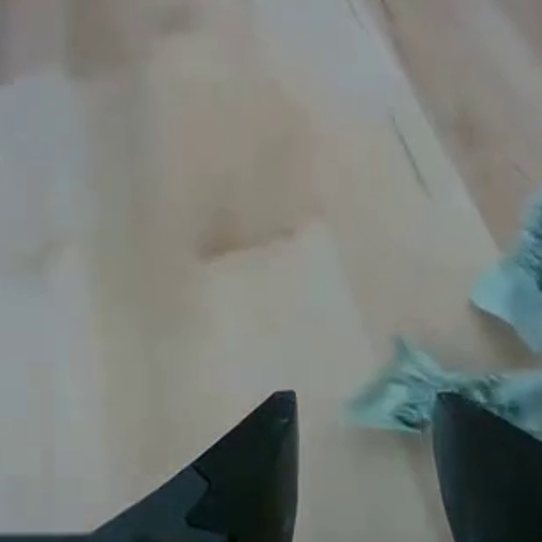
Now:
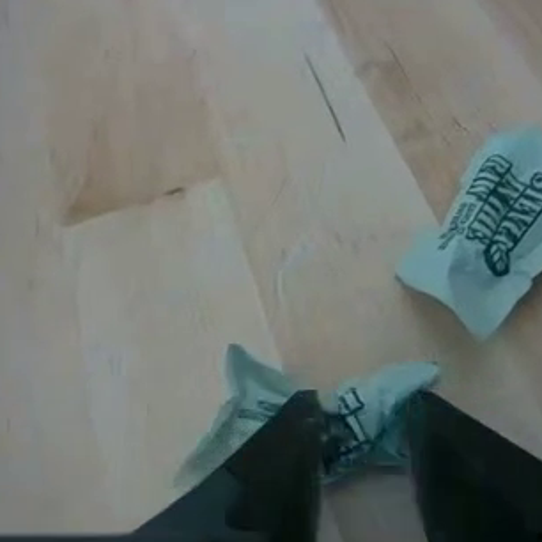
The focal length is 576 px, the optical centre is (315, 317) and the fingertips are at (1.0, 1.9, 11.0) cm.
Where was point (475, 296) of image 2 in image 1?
[532, 317]
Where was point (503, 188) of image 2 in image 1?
out of view
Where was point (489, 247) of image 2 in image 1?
out of view
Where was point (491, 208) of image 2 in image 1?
out of view
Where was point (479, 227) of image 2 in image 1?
[535, 259]
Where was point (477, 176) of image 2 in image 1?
[534, 216]
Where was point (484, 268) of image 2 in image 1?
[539, 293]
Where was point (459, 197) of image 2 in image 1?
[519, 234]
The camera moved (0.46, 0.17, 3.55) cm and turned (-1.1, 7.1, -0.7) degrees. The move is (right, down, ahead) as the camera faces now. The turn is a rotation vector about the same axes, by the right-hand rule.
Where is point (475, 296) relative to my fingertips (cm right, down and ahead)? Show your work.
Match in image 1: (532, 317)
Lens distortion: small
Corrected for the turn = (532, 317) rotated by (1.1, -7.1, 0.7) degrees = (454, 308)
Disparity in x = 454 - 475 = -21 px
Pixels from centre = 454 - 315 = 139 px
Depth = (focal length * move right - pixels from centre * move ahead) / disparity = (576 * 0.46 - 139 * 3.55) / (-21) = (264.96 - 493.45) / (-21) = -228.49 / (-21) = 10.9 cm
Right of the camera = (x - centre x) * depth / focal length = (475 - 315) * 10.9 / 576 = 3.0 cm
Down from the camera = (y - centre y) * depth / focal length = (296 - 317) * 10.9 / 576 = -0.4 cm
Offset = (right, down, depth) - fingertips = (3.0, -0.4, 10.9) - (1.0, 1.9, 11.0) = (2.0, -2.3, -0.1) cm
If I closed now, would that point be between the fingertips? no
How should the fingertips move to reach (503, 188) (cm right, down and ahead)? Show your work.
Match in image 1: out of view, so can't triangulate
Depth by eye ~ 13.0 cm
Right of the camera = (x - centre x) * depth / focal length = (503 - 315) * 13.0 / 576 = 4.2 cm
Down from the camera = (y - centre y) * depth / focal length = (188 - 317) * 13.0 / 576 = -2.9 cm
Offset = (right, down, depth) - fingertips = (4.2, -2.9, 13.0) - (1.0, 1.9, 11.0) = (3.2, -4.8, 2.0) cm
If I closed now, would that point be between the fingertips? no
